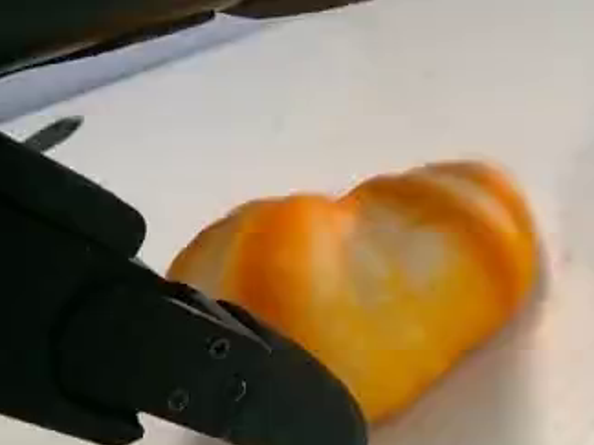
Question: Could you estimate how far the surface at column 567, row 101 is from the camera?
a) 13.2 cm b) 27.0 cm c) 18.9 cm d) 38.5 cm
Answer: b

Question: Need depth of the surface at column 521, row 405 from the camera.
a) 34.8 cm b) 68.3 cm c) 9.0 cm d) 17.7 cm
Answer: d

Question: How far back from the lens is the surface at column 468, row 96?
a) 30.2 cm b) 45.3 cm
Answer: a

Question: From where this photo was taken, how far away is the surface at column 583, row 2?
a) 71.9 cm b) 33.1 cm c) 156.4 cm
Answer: b

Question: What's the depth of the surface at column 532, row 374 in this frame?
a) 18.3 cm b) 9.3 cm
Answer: a

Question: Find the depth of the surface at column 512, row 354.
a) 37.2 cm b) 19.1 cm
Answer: b

